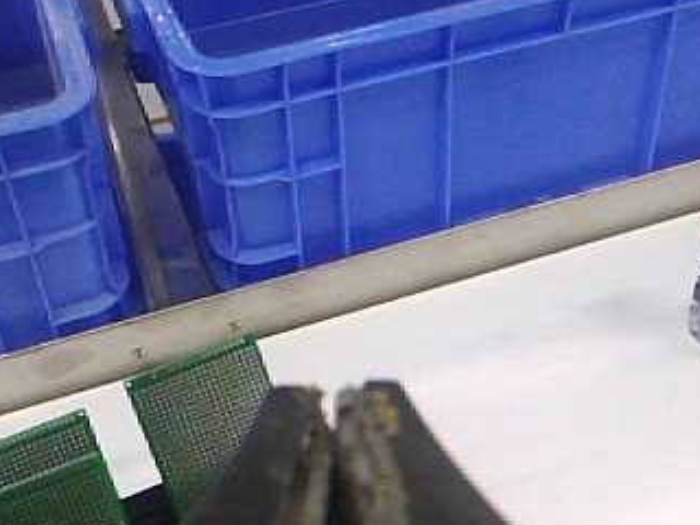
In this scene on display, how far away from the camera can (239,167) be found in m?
0.568

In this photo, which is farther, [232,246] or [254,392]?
[232,246]

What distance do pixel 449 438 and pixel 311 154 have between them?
166 millimetres

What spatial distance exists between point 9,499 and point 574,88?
1.238 ft

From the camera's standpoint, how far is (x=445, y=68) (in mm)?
569

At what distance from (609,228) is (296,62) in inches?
10.08

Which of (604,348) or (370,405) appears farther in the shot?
(604,348)

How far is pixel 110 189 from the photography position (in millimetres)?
584

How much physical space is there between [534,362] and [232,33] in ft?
1.260

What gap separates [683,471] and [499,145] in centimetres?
20.9

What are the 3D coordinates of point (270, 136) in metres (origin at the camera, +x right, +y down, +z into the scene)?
(-0.042, -0.066, 0.559)

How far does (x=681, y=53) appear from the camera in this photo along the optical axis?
625 millimetres

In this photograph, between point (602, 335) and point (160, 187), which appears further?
point (160, 187)

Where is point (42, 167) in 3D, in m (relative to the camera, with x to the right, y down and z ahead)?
(-0.148, -0.046, 0.513)

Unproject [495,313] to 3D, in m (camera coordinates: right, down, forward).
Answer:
(0.085, 0.030, 0.628)

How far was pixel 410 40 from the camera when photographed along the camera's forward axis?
547 mm

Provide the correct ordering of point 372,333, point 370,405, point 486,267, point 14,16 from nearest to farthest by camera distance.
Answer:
point 370,405
point 372,333
point 486,267
point 14,16

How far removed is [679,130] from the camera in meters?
0.668

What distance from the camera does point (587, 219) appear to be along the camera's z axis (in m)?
0.672

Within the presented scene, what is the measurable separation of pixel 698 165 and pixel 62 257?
0.393m

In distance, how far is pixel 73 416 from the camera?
449 mm

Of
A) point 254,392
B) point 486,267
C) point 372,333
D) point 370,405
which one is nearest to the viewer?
point 370,405

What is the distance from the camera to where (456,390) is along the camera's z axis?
1.899ft
